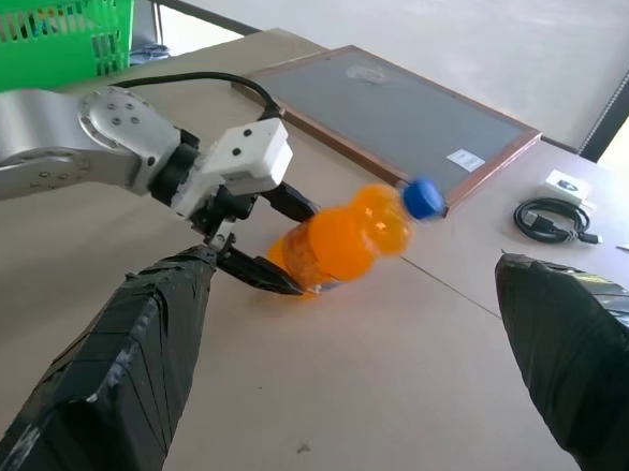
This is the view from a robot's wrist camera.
(1) What depth does the camera see the surface at 383,334 at? No need to be exact. Tell me briefly.
Solution: Roughly 36 cm.
(2) Work out how far the surface at 269,277 is from the surface at 86,351. No need to be exact. Tell me briefly.
Solution: Roughly 28 cm in a straight line.
(3) Give me the range from the camera to the surface at 269,277. No need to be exact. Tell me briefly.
Solution: About 34 cm from the camera.
